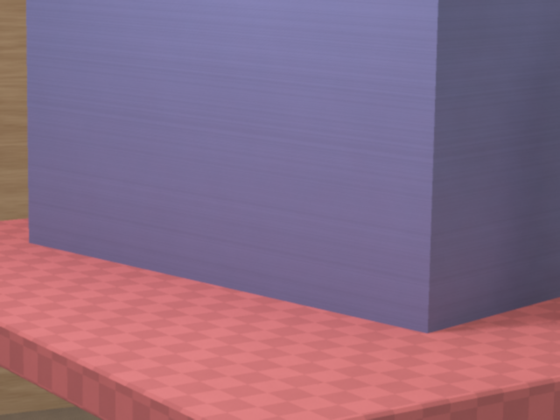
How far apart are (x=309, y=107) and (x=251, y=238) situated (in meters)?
0.109

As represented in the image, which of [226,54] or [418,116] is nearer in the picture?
[418,116]

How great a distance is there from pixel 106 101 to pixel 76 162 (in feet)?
0.199

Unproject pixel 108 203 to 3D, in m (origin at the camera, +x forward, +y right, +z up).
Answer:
(1.255, -0.129, 0.005)

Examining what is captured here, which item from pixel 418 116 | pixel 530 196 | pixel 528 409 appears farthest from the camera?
pixel 530 196

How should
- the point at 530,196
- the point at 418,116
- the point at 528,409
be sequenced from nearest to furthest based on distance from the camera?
the point at 528,409 → the point at 418,116 → the point at 530,196

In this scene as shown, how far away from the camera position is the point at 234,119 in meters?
1.154

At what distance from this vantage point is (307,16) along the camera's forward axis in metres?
1.096

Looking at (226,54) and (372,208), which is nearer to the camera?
(372,208)

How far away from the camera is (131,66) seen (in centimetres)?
121.9

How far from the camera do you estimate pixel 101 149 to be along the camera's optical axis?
1.253 meters

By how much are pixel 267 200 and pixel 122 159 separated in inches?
5.86

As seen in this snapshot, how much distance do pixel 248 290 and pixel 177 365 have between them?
0.642ft

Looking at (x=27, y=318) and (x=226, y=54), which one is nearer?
(x=27, y=318)

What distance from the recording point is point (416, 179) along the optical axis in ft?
3.445

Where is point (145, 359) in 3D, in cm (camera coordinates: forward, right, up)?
(98.7, -7.9, -8.8)

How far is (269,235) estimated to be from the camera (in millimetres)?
1143

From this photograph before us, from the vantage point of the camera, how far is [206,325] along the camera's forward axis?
1.069 meters

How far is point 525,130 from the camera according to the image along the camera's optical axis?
3.636 ft

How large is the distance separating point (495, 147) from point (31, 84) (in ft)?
1.315

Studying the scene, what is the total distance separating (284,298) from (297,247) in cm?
3.9

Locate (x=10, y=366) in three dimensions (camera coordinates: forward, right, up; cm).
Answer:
(106.0, -17.0, -9.9)

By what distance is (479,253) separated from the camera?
1089 millimetres
